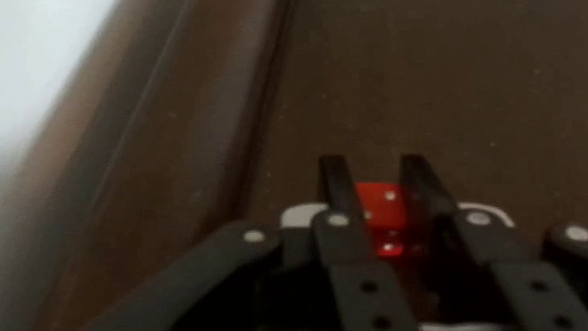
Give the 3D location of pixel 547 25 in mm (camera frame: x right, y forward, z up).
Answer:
(101, 239, 56)

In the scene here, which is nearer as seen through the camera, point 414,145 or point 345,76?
point 414,145

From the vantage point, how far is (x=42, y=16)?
0.178 meters

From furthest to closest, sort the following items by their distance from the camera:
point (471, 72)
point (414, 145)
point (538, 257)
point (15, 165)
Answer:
point (471, 72)
point (414, 145)
point (15, 165)
point (538, 257)

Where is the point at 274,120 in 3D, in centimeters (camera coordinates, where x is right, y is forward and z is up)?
(-0.7, 20.8, 1.6)

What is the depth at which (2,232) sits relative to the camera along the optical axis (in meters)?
0.167

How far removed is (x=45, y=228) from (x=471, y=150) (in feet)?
0.462

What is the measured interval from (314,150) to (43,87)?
9.0 centimetres

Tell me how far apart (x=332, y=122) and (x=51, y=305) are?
10.7 cm

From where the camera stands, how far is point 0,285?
168 mm

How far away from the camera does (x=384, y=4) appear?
0.252 meters

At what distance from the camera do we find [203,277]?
4.20 inches

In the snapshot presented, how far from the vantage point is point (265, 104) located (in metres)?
0.214

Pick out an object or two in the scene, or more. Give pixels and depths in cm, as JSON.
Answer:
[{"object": "red die", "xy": [380, 206], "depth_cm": 15.7}]

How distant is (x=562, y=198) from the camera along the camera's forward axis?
18.3cm

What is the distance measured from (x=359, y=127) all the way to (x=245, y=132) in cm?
4.0

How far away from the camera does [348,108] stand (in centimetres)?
21.1

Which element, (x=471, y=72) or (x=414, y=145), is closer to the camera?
(x=414, y=145)
